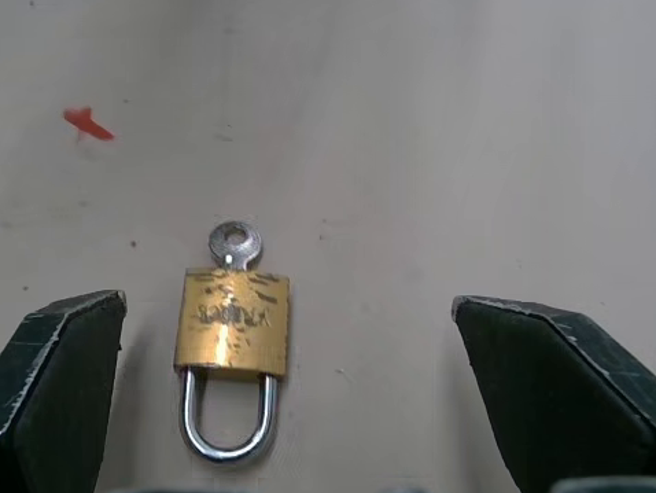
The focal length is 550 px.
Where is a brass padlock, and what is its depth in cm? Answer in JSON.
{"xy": [235, 306], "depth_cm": 11.6}
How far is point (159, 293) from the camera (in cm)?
12.8
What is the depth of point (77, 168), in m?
0.144
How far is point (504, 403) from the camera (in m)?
0.087
